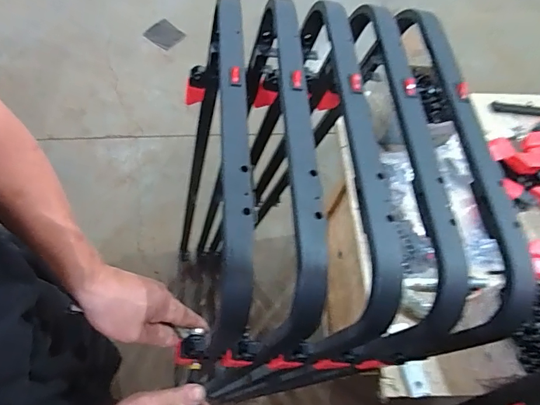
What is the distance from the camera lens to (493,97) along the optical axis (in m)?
0.994

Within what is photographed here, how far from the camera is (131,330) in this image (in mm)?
446

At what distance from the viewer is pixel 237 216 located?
0.422 meters

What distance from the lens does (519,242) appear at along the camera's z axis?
473 millimetres

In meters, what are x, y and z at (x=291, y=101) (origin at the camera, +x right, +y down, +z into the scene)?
(0.022, -0.122, 0.513)

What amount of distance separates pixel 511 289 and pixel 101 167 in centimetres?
151.9

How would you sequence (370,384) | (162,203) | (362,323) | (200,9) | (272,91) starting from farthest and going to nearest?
(200,9) > (162,203) > (370,384) > (272,91) > (362,323)

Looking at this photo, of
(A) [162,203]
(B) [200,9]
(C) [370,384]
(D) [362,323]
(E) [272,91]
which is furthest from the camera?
(B) [200,9]

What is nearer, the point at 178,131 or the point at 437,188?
the point at 437,188

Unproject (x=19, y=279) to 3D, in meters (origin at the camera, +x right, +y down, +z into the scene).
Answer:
(-0.238, 0.073, 0.375)

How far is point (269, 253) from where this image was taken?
5.178ft

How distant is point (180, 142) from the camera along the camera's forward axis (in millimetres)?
1760

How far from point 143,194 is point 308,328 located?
1289mm

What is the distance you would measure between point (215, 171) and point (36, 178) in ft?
4.199

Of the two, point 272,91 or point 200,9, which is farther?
point 200,9

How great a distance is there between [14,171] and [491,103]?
37.94 inches

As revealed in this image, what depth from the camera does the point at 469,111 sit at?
548 mm

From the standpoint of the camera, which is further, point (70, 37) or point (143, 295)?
point (70, 37)

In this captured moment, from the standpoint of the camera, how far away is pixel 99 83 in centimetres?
180.4

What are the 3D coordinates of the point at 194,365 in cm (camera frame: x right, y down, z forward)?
(-9.6, 20.2, 51.8)

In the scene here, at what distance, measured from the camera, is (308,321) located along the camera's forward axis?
1.499 ft

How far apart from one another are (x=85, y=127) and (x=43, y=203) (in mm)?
1461

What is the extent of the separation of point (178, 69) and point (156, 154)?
20.86 inches
